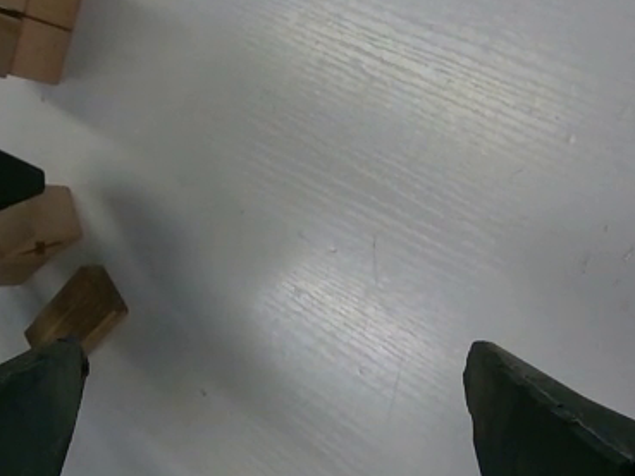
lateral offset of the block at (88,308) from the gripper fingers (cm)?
left by 9.9
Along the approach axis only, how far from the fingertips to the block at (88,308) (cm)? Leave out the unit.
11.7
